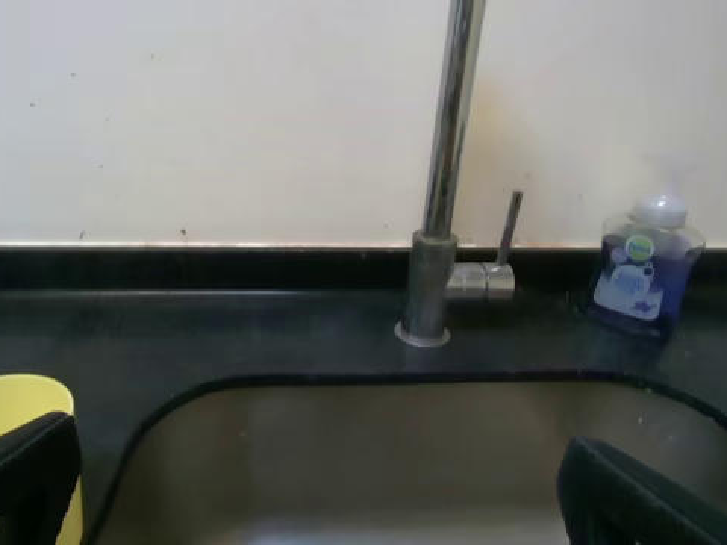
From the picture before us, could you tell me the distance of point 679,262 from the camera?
452mm

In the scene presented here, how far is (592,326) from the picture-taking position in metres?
0.479

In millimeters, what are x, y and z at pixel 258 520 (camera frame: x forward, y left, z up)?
(364, 79, -186)

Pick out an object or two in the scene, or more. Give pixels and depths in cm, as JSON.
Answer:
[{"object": "soap bottle", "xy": [652, 273], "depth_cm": 45.9}]

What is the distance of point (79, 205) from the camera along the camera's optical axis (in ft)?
1.465

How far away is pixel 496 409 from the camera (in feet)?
1.327

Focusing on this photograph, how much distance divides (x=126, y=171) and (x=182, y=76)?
4.01 inches

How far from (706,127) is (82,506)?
0.601m

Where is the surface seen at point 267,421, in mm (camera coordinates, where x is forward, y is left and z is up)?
(377, 75, -115)

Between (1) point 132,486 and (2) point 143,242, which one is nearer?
(1) point 132,486

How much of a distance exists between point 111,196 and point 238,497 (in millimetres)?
293

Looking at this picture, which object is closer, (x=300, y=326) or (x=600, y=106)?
(x=300, y=326)

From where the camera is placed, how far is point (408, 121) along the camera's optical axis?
458 mm

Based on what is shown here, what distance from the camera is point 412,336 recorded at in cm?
43.2

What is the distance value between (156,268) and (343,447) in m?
0.246

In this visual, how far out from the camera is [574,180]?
1.662 ft

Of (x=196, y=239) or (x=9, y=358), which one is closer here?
(x=9, y=358)

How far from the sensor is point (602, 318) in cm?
49.0
